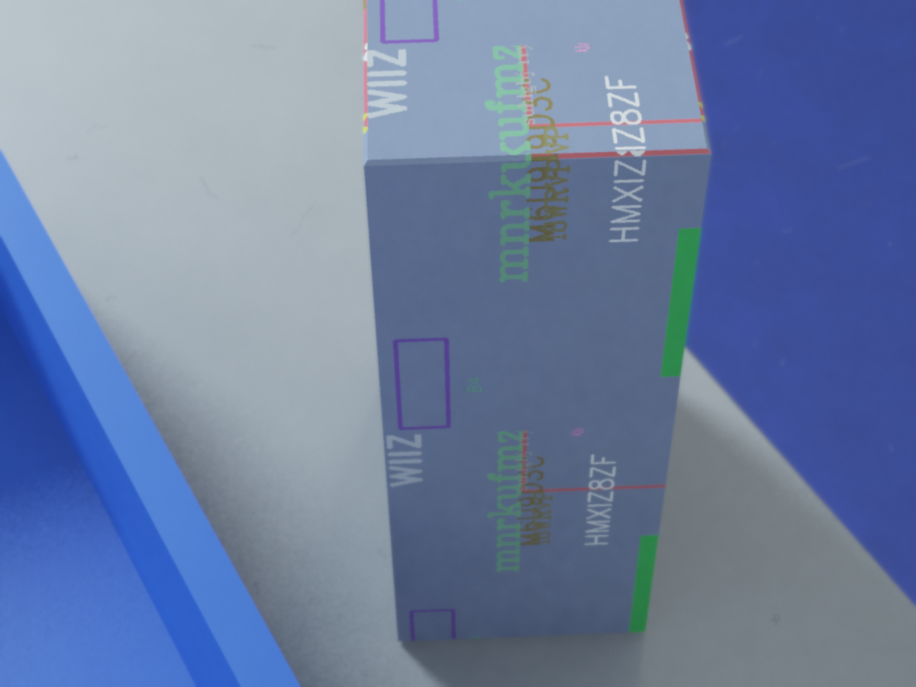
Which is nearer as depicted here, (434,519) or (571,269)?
(571,269)

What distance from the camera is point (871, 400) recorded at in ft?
4.667

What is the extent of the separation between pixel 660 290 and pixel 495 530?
0.294ft

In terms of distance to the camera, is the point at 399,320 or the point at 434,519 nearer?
the point at 399,320

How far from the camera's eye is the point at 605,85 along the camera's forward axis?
0.331 meters

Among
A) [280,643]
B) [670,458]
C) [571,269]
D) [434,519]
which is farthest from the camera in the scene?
[670,458]

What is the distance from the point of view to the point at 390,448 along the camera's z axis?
0.385m

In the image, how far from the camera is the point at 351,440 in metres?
0.491

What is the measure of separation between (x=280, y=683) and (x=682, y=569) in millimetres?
143

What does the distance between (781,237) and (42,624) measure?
46.13 inches

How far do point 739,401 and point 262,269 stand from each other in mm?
938

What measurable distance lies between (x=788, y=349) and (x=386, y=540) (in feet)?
3.391

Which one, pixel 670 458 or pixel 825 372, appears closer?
pixel 670 458

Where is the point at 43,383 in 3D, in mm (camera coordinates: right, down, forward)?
(-118, 11, 494)

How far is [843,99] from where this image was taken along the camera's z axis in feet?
5.435

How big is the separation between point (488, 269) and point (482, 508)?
82mm

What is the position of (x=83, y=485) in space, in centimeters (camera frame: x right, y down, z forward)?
(-10.3, 3.9, 47.8)

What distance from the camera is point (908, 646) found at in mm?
447

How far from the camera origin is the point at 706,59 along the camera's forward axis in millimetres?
1695

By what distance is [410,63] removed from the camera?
1.102 feet

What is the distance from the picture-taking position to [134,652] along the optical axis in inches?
17.50

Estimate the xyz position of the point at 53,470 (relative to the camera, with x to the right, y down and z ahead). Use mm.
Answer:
(-112, 35, 482)

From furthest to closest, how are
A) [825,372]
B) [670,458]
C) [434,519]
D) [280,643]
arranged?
[825,372], [670,458], [280,643], [434,519]
